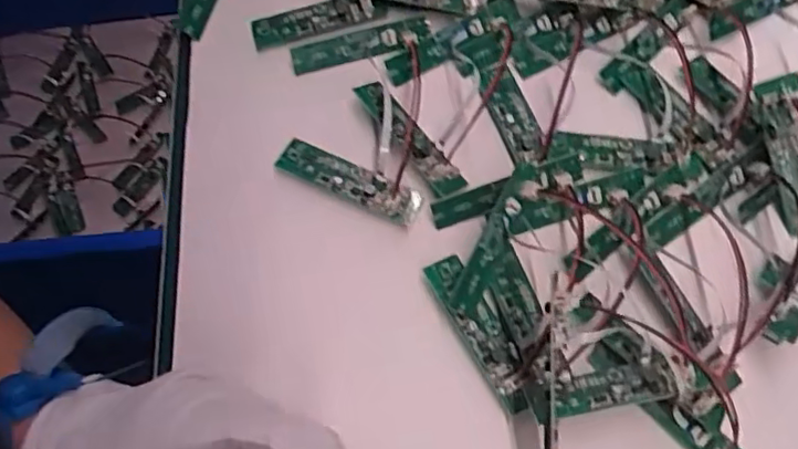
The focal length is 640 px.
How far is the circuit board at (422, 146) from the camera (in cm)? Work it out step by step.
Opposite edges: (366, 84), (454, 192)
Real size ~ 7.7 cm
Apparent size = sqrt((454 - 366)**2 + (192 - 84)**2) = 139 px
Distance = focal length * real size / apparent size = 640 * 7.7 / 139 = 35.5 cm
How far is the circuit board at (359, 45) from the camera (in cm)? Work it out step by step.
Opposite edges: (292, 62), (429, 27)
Real size ~ 8.4 cm
Apparent size = sqrt((429 - 292)**2 + (62 - 27)**2) = 141 px
Distance = focal length * real size / apparent size = 640 * 8.4 / 141 = 38.1 cm
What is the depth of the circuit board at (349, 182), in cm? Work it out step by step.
Opposite edges: (283, 150), (418, 213)
Real size ~ 8.1 cm
Apparent size = sqrt((418 - 283)**2 + (213 - 150)**2) = 149 px
Distance = focal length * real size / apparent size = 640 * 8.1 / 149 = 34.8 cm
